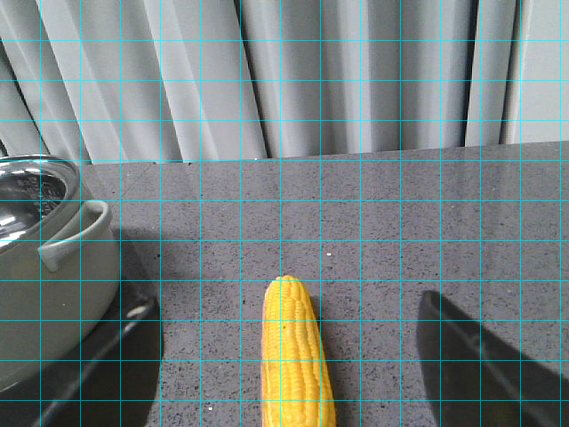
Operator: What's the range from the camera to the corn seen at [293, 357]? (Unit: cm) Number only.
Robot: 31.1
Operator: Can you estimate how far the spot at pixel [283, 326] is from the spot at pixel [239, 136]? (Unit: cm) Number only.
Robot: 43.2
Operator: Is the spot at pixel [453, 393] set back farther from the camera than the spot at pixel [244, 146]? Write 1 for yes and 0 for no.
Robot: 0
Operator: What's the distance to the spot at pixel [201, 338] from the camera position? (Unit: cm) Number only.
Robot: 40.3
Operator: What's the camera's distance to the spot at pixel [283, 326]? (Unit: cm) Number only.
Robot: 33.7
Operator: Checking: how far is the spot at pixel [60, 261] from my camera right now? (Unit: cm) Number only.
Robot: 36.1
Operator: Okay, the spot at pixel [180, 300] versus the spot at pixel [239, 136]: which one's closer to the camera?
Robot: spot at pixel [180, 300]
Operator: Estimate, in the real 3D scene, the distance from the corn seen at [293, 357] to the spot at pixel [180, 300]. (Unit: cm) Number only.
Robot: 18.3
